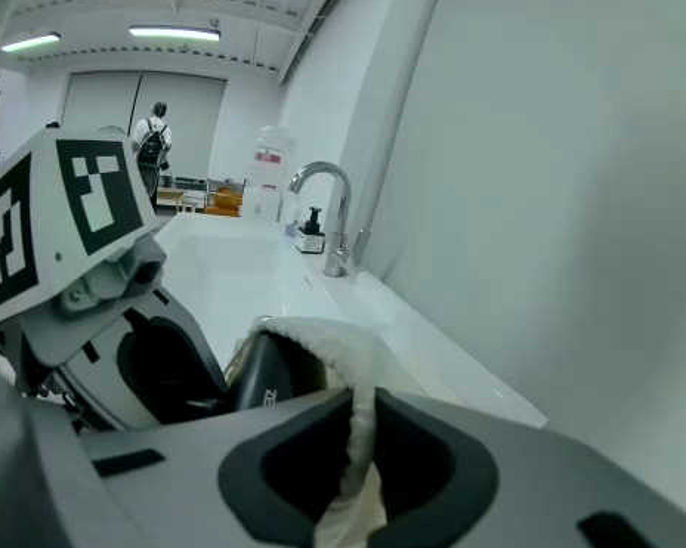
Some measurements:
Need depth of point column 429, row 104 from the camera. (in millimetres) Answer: 559 millimetres
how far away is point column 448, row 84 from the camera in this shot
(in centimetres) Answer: 48.9 centimetres
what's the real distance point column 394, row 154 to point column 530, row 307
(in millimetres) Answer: 643 millimetres
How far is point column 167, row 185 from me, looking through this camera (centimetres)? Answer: 365.9 centimetres
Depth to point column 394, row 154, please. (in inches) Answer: 28.1 inches
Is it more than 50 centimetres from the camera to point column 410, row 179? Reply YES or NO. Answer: YES
